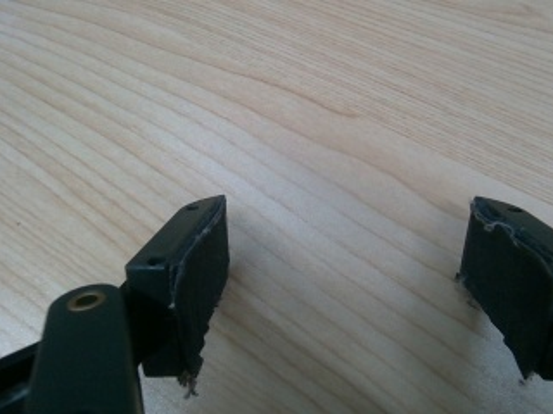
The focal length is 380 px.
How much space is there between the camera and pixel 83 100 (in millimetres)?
143

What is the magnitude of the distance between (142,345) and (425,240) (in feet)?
0.26

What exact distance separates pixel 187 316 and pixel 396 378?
55mm

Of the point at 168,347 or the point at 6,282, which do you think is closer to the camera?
the point at 168,347

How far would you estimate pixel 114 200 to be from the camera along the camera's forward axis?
0.12 metres

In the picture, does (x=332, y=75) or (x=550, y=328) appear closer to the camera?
(x=550, y=328)

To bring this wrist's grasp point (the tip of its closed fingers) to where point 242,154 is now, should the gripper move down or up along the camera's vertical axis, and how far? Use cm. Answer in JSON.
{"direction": "up", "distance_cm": 2.4}

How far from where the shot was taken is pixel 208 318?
0.266ft

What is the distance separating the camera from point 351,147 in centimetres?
12.4

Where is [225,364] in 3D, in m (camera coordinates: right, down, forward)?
(-0.013, 0.040, 0.096)

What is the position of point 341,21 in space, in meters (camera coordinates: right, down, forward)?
(0.027, -0.078, 0.154)

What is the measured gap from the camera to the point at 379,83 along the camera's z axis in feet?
0.45

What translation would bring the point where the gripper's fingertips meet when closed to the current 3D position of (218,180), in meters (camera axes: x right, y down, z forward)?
(-0.037, -0.015, 0.011)

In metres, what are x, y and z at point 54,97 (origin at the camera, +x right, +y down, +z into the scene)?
(-0.081, -0.040, 0.144)

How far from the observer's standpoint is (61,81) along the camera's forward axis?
14.8 cm

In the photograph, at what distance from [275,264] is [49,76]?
11.7 centimetres

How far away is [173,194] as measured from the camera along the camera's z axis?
0.397 ft

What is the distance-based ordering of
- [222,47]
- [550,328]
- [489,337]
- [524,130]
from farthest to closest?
[222,47] → [524,130] → [489,337] → [550,328]

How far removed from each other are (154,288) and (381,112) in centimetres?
9.8

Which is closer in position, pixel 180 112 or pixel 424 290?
pixel 424 290

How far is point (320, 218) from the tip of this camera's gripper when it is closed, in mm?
6

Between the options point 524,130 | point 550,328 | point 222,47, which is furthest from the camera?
point 222,47

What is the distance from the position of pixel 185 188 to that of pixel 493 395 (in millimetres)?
102

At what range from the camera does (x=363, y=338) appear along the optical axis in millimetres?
96

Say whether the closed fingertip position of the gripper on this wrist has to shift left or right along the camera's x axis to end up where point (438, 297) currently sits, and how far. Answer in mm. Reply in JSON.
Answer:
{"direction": "right", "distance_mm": 25}

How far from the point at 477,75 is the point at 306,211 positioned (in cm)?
8.6

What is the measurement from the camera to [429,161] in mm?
119
